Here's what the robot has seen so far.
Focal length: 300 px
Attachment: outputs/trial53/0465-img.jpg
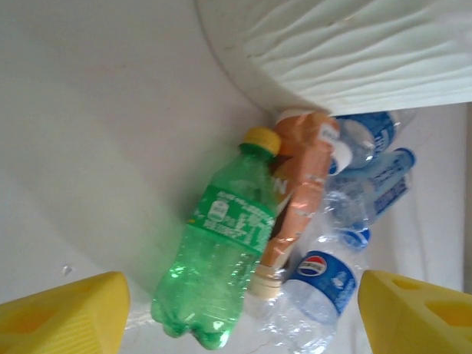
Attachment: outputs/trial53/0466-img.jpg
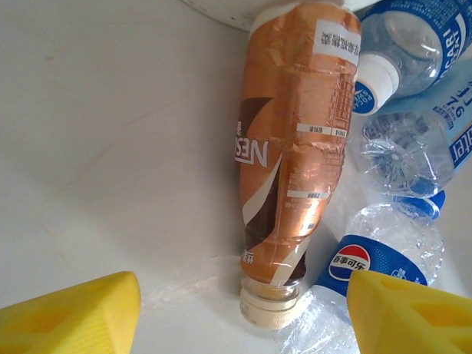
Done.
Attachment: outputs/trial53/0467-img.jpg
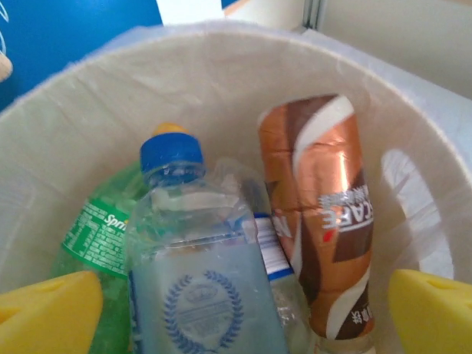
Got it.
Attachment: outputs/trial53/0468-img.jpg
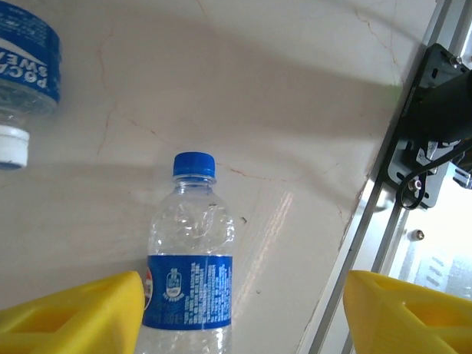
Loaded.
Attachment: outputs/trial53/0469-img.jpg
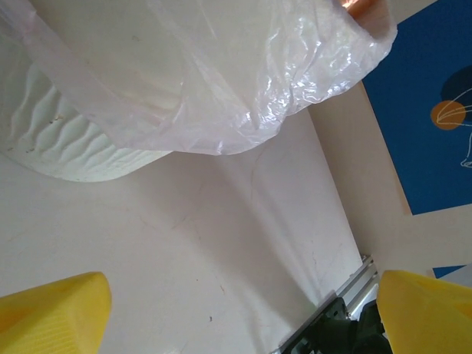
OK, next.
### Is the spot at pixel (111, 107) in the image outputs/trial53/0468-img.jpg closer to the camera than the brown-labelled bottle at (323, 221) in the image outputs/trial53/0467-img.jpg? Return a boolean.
False

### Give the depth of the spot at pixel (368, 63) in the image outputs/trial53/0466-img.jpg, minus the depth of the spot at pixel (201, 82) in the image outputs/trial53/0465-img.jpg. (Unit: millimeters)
-80 mm

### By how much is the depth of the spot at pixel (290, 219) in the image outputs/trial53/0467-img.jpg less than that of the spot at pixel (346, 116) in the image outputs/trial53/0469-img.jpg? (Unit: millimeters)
587 mm

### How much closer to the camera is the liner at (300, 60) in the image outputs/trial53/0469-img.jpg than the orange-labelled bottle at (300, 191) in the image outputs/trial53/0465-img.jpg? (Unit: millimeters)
123 mm

